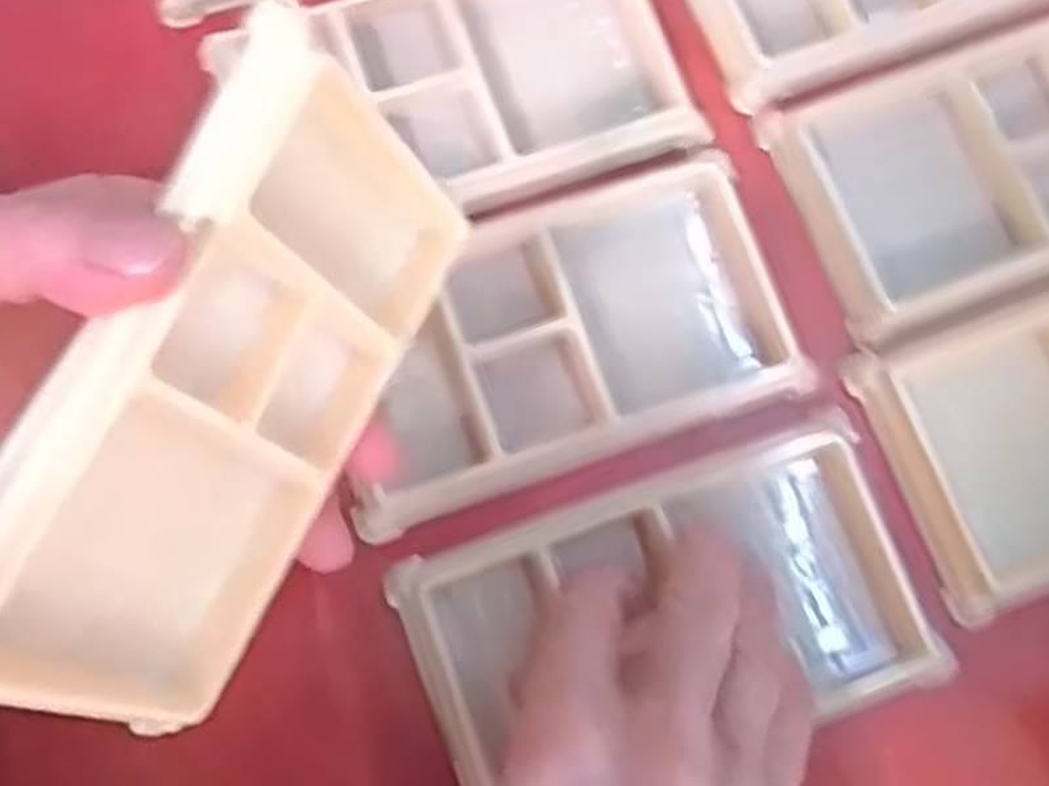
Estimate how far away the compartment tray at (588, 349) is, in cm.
30.4
